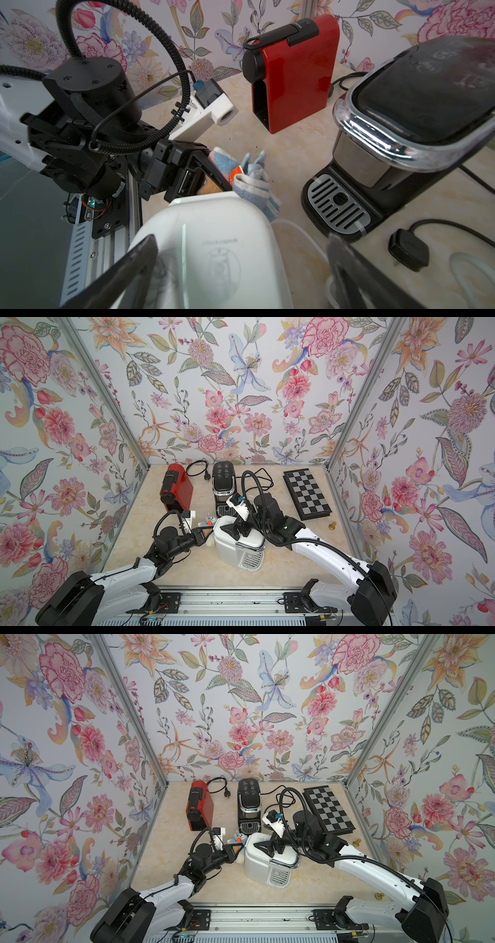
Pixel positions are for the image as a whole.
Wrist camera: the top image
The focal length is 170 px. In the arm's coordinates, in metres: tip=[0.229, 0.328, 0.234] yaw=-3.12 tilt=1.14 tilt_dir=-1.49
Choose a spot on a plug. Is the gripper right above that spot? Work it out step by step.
Plug: at (408, 249)
Spot straight below the gripper: (242, 246)
Error right in the image ≈ 0.208 m
Error up in the image ≈ 0.027 m
Image right, in the arm's axes = (cos(yaw), sin(yaw)) = (cos(-3.12), sin(-3.12)) = (-1.000, -0.022)
Image up, in the arm's axes = (-sin(yaw), cos(yaw)) = (0.022, -1.000)
Move = error right × image right + error up × image up = 0.208 × (-1.000, -0.022) + 0.027 × (0.022, -1.000) = (-0.207, -0.032) m
New position = tip + move = (0.229, 0.328) + (-0.207, -0.032) = (0.022, 0.296) m
Length of the move = √((-0.207)² + (-0.032)²) = 0.209 m
Lined up (within 0.02 m)? 0.209 ≥ 0.02, so no
